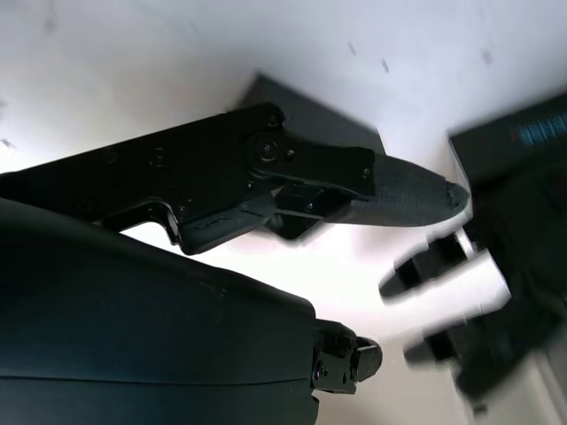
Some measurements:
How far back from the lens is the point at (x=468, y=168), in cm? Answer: 21.3 centimeters
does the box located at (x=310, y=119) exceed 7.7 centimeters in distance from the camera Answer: yes
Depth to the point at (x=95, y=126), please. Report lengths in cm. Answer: 18.8 centimeters
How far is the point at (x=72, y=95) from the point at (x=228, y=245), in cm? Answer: 19.4 centimeters
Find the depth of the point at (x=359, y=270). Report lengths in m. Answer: 0.436 meters
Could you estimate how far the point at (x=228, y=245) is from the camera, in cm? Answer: 33.5 centimeters
